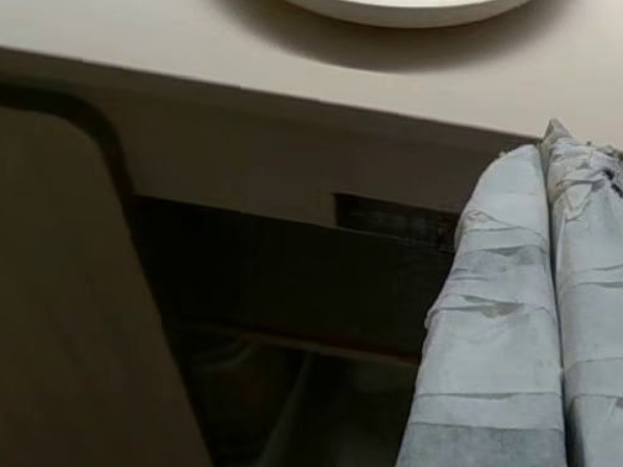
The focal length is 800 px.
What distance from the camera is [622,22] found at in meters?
0.37

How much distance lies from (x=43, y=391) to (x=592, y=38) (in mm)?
481

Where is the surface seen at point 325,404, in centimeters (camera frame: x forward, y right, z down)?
(93.7, 1.9, 19.7)

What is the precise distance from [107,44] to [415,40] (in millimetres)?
133

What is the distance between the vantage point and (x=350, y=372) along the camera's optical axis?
0.91 metres

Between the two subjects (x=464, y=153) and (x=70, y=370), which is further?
(x=70, y=370)

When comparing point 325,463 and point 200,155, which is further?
point 325,463

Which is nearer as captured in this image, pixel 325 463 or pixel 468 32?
pixel 468 32

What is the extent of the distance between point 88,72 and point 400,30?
137mm

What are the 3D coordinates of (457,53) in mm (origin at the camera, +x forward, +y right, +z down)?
(358, 67, -83)

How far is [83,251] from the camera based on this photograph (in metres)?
0.48

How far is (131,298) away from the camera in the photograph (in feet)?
1.66

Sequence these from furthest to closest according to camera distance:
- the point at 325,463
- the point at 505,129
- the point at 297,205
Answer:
the point at 325,463, the point at 297,205, the point at 505,129

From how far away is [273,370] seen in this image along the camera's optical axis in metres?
0.88

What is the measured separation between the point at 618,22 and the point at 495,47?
6.8 cm

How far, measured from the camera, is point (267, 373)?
876 mm

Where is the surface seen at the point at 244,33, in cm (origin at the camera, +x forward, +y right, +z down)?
(36.7, -2.8, -9.0)

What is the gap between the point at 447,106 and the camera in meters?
0.34

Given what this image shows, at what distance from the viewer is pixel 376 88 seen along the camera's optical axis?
1.132 feet

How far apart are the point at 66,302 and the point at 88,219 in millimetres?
96

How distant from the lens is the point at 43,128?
0.40 meters

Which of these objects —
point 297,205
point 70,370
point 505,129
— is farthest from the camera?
point 70,370

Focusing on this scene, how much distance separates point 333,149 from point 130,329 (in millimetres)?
229
